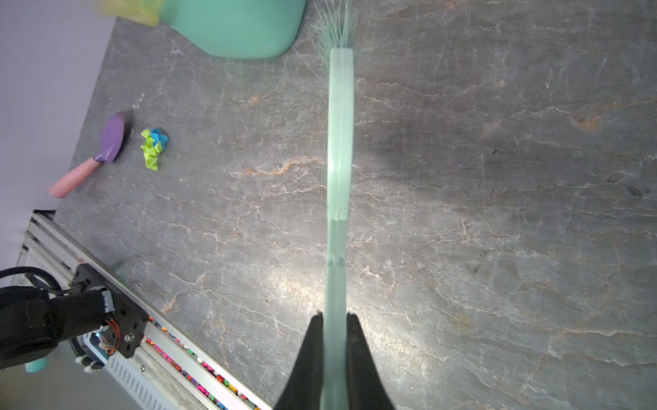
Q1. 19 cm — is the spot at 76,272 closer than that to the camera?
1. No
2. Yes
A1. 1

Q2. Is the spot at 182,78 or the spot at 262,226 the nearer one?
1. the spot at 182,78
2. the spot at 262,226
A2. 2

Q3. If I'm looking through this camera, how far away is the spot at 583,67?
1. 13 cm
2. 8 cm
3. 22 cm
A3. 3

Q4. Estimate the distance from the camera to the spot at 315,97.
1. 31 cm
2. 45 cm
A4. 1

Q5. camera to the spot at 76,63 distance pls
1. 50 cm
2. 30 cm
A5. 1

